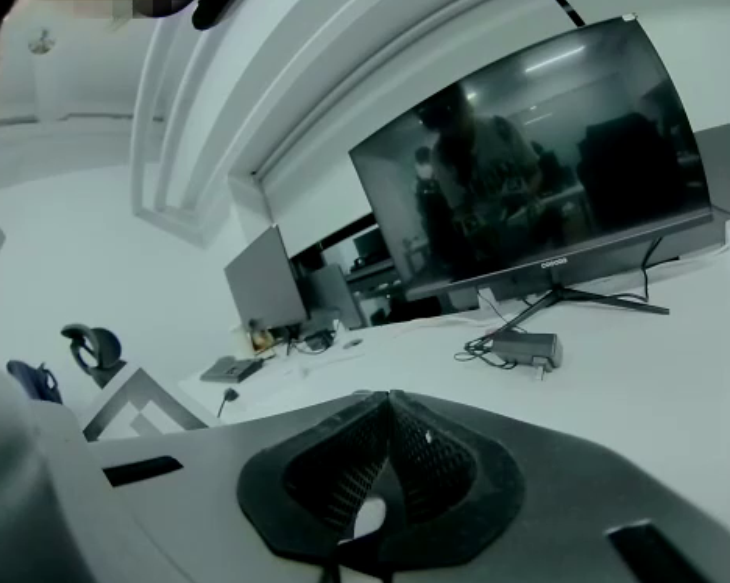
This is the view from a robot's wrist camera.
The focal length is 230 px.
### Of the spot at pixel [212, 204] and the spot at pixel [460, 109], which is a longer way from the camera?
the spot at pixel [212, 204]

### Which is at less depth: the spot at pixel [275, 75] or the spot at pixel [445, 339]?
the spot at pixel [445, 339]

### Where along the depth axis is the spot at pixel [481, 74], counting from the camera (centimeters)?
approx. 26.7 centimetres

### Compute the depth of the spot at pixel [261, 248] in camera coordinates. In centimeters, please.
approx. 86.2 centimetres

### Give me the depth of the spot at pixel [192, 376]. In centimeters, please.
approx. 114.2 centimetres

